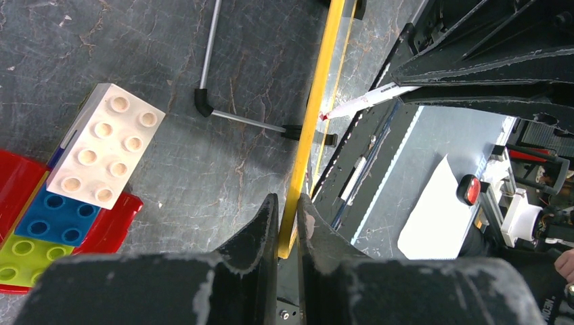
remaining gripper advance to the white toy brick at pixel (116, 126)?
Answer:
Approx. 4 centimeters.
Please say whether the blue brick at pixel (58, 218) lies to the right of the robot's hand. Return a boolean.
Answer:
False
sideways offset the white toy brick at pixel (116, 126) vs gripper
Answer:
Looks like 9 centimeters to the left.
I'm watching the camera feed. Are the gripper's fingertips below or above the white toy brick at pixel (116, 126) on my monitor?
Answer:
In the picture, the gripper's fingertips are below the white toy brick at pixel (116, 126).
